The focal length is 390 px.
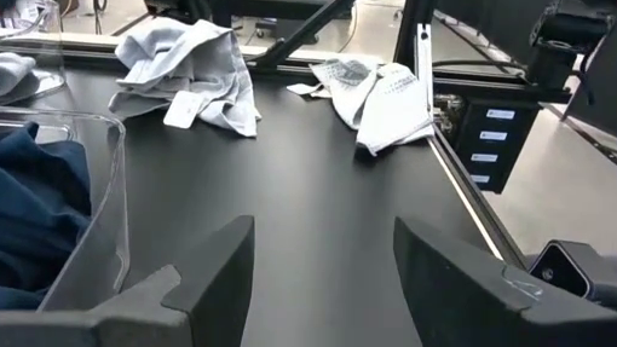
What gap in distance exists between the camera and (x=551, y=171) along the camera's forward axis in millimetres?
2185

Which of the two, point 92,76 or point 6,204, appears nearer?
point 6,204

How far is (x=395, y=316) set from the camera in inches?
11.10

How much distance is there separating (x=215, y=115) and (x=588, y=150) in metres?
2.70

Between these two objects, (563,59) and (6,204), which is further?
(563,59)

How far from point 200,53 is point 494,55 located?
12.771ft

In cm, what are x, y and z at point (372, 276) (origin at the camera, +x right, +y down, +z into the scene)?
(4.9, 8.0, 30.9)

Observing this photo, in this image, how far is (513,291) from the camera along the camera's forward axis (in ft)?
0.21

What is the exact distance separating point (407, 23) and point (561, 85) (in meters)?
0.29

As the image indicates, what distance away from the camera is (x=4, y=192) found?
184mm

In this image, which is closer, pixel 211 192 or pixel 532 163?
pixel 211 192

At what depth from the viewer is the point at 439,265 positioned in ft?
0.27

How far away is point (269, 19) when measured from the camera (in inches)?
39.66

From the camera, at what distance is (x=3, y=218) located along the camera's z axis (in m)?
0.19

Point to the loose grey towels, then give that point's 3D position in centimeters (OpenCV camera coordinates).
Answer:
[191,62], at (-15.7, -14.9, 51.4)

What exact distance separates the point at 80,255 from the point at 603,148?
304.7cm

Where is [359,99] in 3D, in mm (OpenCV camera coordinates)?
(67, -97, 517)

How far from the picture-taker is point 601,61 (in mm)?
2663
